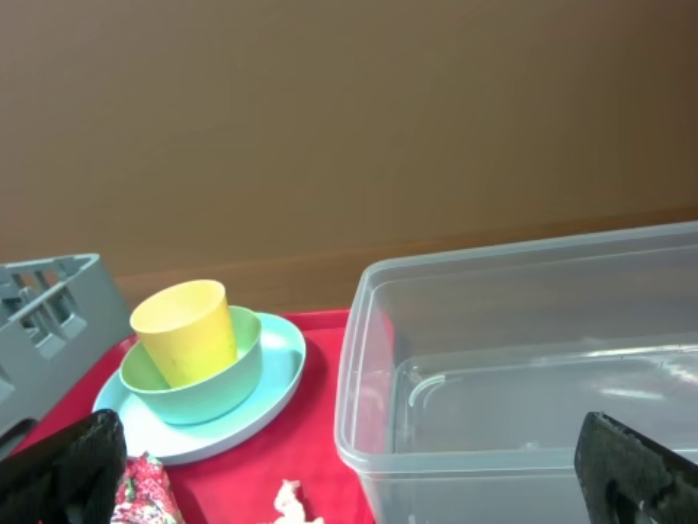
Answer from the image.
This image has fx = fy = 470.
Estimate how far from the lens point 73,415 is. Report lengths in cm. Around 40.9 cm.
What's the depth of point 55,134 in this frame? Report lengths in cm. Around 62.4 cm.
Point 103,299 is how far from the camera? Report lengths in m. Around 0.494 m.
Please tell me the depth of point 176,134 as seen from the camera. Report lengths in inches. Around 23.7 in.
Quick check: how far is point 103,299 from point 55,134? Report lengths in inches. Around 11.0 in.
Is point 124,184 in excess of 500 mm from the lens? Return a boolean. True
